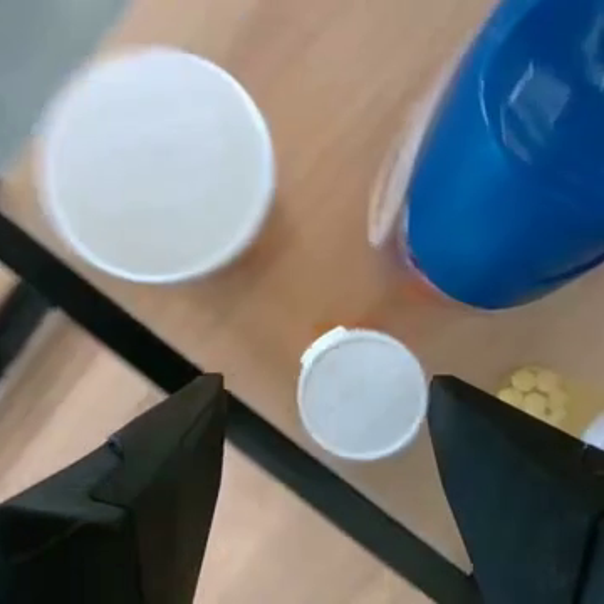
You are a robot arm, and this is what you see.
<question>If the fingers spread to 10 centimeters, is the white lid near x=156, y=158 too wide for them?</question>
<answer>No.</answer>
<question>Pretend the robot grabs the white lid and brings it to the bottle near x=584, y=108. Does the gripper carry it left or right in the frame?</question>
<answer>Right.</answer>
